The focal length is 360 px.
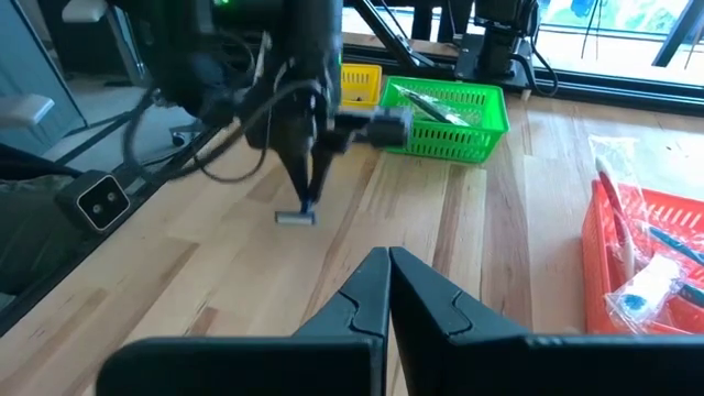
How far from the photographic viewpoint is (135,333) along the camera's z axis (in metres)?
0.282

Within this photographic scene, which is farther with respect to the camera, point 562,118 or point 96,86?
point 96,86

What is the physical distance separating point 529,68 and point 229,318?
559 mm

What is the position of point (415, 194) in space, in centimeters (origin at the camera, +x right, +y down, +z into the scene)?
(6.5, -0.5, 40.6)

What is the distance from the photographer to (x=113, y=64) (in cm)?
244.8

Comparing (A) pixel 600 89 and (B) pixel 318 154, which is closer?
(B) pixel 318 154

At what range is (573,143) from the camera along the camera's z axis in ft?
1.579

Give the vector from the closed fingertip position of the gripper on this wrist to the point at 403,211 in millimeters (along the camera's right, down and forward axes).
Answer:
(38, -4, 276)

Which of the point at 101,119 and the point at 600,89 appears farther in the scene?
the point at 101,119

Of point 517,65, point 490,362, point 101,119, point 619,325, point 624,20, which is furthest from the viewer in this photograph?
point 624,20

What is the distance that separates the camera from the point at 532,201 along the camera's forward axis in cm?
39.8

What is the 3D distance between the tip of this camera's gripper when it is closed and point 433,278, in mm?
29

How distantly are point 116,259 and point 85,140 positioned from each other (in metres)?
2.078

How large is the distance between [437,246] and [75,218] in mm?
342

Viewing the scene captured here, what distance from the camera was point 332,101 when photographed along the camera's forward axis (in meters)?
0.292

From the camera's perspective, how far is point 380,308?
0.218 ft

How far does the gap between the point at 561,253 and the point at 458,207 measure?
0.109 meters

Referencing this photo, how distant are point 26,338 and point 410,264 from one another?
0.348 m

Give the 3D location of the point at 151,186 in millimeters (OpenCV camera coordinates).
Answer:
(-238, -13, 406)

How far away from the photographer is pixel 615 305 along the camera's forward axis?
224 mm

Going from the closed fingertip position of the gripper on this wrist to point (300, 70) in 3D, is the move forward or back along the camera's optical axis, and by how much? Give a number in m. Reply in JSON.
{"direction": "forward", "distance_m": 0.154}

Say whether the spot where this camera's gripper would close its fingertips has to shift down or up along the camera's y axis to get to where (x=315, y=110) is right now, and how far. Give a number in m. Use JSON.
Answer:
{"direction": "up", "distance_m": 0.082}

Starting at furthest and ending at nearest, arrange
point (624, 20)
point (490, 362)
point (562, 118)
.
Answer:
1. point (624, 20)
2. point (562, 118)
3. point (490, 362)

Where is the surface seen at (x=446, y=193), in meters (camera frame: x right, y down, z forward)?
(0.100, -0.006, 0.406)

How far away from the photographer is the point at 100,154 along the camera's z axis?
1834 millimetres

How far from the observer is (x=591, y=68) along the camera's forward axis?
0.624 metres

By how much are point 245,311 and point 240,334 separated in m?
0.020
